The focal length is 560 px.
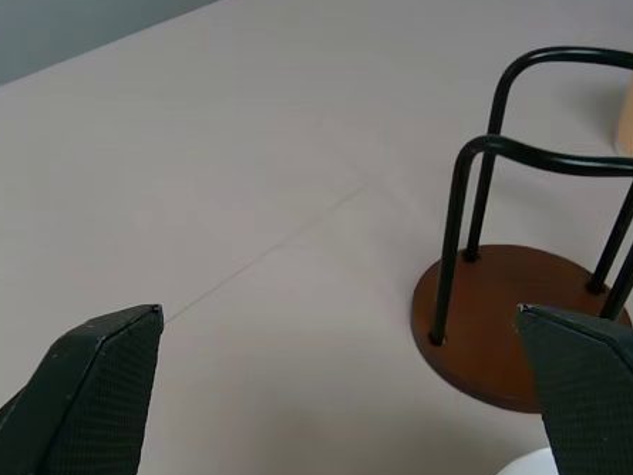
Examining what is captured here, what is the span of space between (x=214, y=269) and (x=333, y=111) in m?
0.198

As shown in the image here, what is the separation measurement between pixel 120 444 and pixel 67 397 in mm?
17

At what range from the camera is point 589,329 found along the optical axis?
84 millimetres

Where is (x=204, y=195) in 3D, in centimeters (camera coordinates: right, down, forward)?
(-8.0, -3.0, 39.9)

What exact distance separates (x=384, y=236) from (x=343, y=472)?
15.8cm

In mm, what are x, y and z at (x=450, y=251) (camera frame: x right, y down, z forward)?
(57, 6, 247)

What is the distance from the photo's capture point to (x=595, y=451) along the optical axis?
0.079 meters

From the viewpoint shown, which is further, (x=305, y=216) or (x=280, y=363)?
(x=305, y=216)

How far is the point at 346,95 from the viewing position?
1.615 feet

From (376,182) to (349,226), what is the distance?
5.0 centimetres

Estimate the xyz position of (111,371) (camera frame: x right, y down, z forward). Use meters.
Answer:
(-0.028, 0.018, 0.074)

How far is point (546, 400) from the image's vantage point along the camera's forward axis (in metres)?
0.096

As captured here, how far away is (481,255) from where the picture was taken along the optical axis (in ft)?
1.065

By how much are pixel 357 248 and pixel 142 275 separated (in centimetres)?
13.3

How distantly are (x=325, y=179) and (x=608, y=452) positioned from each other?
336mm

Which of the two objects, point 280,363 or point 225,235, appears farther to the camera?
point 225,235

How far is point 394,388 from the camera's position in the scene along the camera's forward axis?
26.7cm

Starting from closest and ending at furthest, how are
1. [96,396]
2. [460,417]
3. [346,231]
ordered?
1. [96,396]
2. [460,417]
3. [346,231]

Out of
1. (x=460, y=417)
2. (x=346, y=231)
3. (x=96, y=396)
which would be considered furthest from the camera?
(x=346, y=231)

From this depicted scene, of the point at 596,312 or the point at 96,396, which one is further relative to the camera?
the point at 596,312

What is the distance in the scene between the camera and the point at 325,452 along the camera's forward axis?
0.241 metres

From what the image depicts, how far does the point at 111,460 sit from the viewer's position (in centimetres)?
7.2

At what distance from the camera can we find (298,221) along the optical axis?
370 mm
